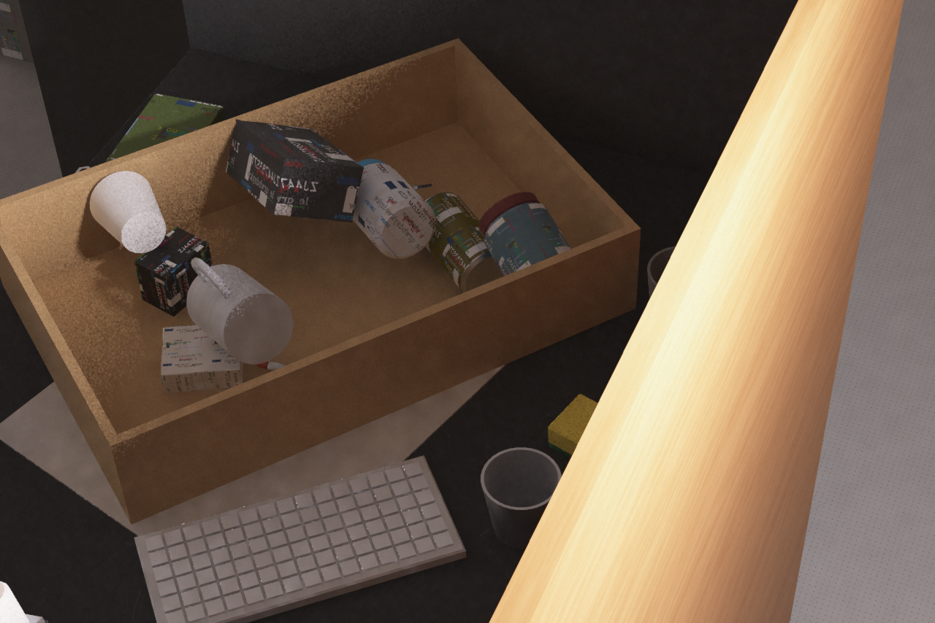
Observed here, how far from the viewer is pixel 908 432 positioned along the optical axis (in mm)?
2888

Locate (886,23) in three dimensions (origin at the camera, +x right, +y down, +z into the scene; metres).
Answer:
(0.423, -0.291, 1.741)

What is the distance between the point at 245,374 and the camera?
1861 mm

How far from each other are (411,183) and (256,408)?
0.469m

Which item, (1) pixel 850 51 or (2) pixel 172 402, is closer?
(1) pixel 850 51

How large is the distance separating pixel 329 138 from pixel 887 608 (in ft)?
3.905

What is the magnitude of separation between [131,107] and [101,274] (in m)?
1.257

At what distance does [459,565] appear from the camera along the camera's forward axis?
1.680 m

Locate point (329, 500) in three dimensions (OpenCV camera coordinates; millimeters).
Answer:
(-138, 189, 1721)

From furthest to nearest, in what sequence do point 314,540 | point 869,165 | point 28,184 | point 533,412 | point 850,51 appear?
point 28,184 → point 869,165 → point 533,412 → point 314,540 → point 850,51

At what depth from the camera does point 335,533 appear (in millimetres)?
1690

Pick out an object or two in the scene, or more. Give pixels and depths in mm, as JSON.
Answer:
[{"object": "jar", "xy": [521, 233], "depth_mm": 1830}]

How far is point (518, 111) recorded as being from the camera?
1.983m

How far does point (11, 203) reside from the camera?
1.894m

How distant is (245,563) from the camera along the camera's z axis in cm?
166.7

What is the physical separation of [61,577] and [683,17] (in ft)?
3.006

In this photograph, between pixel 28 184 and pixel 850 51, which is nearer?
pixel 850 51

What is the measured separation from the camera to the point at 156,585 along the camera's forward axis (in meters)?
1.655
